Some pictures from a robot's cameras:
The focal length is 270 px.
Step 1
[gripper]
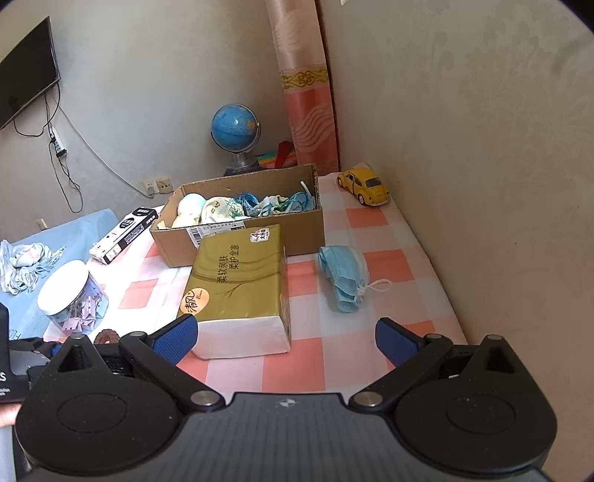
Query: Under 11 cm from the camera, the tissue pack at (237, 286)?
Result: No
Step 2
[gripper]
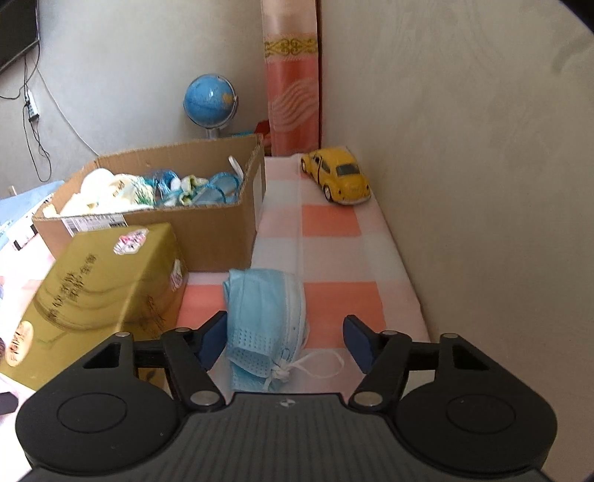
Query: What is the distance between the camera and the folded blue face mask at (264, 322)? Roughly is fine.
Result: Approx. 14 cm
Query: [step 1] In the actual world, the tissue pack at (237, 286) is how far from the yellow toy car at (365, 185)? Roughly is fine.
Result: Approx. 27 cm
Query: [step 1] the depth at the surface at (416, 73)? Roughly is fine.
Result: Approx. 24 cm
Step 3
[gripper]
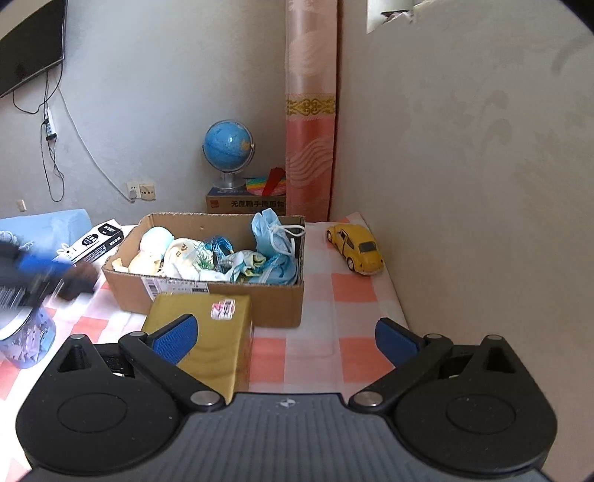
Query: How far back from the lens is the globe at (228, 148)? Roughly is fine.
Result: Approx. 98 cm
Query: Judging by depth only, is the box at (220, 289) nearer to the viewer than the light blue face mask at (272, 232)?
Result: Yes
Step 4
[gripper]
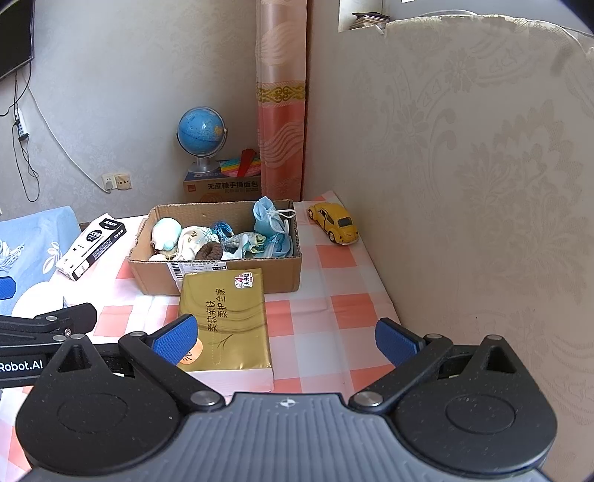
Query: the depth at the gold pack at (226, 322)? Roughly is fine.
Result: Approx. 26 cm
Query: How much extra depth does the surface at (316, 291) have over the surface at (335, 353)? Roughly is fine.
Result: Approx. 8 cm
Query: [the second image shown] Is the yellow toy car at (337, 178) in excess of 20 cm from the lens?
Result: Yes
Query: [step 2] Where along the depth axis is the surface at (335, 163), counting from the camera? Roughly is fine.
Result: Approx. 29 cm
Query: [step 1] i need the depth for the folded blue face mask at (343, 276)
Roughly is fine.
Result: Approx. 26 cm
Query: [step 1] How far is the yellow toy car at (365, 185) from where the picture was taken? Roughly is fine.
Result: Approx. 41 cm
